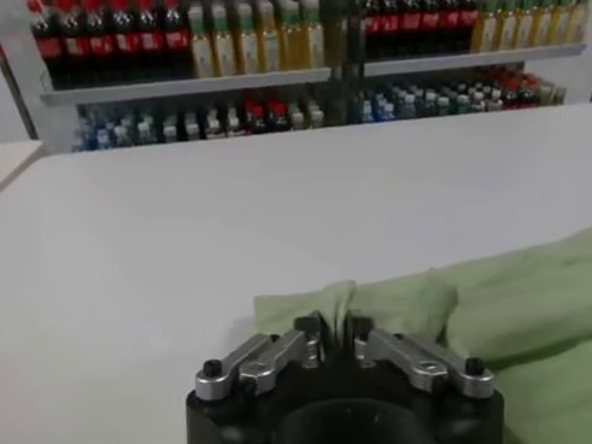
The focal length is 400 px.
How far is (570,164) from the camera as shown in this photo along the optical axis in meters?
0.462

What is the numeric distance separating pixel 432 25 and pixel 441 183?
1.106m

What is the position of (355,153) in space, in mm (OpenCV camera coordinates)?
(77, -88, 511)

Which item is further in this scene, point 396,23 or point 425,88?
point 425,88

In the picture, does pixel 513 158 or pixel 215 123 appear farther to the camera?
pixel 215 123

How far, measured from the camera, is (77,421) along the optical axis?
21.6 centimetres

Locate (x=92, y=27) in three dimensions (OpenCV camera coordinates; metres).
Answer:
(-0.565, -0.539, 1.114)

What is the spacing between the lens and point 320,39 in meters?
1.262

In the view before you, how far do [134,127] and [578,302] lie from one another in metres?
1.336

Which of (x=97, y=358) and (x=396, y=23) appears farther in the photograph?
(x=396, y=23)

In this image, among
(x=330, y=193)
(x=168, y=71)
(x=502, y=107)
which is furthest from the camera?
(x=502, y=107)

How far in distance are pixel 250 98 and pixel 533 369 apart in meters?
1.391

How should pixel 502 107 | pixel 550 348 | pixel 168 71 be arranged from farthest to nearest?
pixel 502 107
pixel 168 71
pixel 550 348

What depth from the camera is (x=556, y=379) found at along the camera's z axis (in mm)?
218

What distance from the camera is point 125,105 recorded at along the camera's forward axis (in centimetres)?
143.7

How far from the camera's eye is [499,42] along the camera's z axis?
1371 millimetres

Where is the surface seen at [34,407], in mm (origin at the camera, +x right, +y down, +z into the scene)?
(-147, 104, 224)

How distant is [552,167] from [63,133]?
54.55 inches

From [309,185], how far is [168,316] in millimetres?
222

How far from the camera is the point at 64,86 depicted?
3.838 ft

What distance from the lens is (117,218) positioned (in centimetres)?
39.7

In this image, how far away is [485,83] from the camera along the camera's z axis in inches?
61.99

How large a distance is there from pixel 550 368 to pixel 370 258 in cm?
14.5
